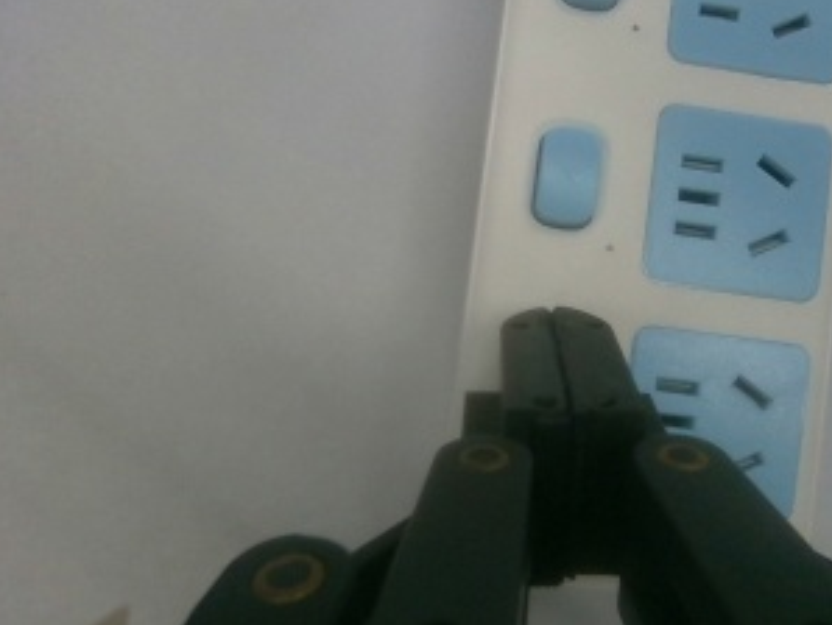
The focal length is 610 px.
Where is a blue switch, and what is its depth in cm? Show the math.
Location: (568, 149)
Edge pixels: (562, 228), (575, 126)
Size in pixels = √((575 - 562)² + (228 - 126)²) = 103 px
Actual size ≈ 1.9 cm
Distance = focal length · actual size / size in pixels = 610 · 1.9 / 103 = 11.3 cm
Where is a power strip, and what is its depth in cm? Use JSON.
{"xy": [663, 216], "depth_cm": 11.3}
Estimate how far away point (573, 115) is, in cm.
11.3
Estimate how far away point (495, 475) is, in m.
0.068
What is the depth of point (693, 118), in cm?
11.4
